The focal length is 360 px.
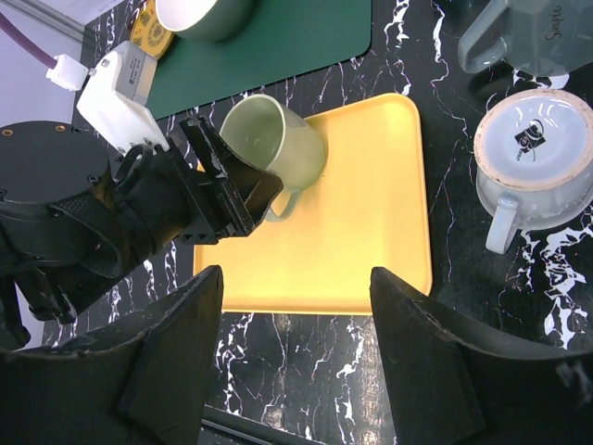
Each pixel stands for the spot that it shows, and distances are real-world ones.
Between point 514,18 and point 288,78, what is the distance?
0.866 ft

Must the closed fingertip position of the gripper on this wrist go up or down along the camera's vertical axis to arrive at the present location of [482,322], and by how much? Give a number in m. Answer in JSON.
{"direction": "down", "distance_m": 0.062}

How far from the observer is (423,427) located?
85 mm

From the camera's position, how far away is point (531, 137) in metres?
0.225

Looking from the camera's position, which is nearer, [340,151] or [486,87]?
[486,87]

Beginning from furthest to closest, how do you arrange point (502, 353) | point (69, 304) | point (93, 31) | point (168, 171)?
1. point (93, 31)
2. point (168, 171)
3. point (69, 304)
4. point (502, 353)

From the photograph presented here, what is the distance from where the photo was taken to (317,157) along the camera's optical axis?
0.387 meters

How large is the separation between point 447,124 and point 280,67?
0.235 m

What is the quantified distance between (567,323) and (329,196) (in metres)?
0.240

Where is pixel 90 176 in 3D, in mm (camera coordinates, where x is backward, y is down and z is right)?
(-176, -24, -103)

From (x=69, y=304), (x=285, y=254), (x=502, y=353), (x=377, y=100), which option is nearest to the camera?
(x=502, y=353)

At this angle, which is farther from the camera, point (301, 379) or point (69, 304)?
point (301, 379)

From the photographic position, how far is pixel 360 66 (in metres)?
0.405

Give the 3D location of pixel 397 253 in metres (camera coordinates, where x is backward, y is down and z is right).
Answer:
(-0.350, 0.026, 0.094)

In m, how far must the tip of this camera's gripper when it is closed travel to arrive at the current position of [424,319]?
0.068

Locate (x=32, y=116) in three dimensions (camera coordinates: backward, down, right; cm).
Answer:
(-74.7, -22.9, -55.7)

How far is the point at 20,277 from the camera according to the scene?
0.206 m

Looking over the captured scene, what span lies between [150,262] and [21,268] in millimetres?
375

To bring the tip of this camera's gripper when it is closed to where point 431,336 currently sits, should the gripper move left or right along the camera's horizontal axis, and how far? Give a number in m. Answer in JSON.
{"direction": "right", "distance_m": 0.031}

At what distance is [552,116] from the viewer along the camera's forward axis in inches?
8.60

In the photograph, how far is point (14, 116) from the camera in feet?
2.360

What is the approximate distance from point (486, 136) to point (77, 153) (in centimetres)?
24.2

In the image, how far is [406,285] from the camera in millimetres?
118

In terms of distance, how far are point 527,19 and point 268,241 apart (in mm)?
318

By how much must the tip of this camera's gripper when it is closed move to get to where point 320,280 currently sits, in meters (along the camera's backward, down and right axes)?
(-0.244, 0.039, 0.023)

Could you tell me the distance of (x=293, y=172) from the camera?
366 millimetres

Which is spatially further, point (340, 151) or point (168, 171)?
point (340, 151)
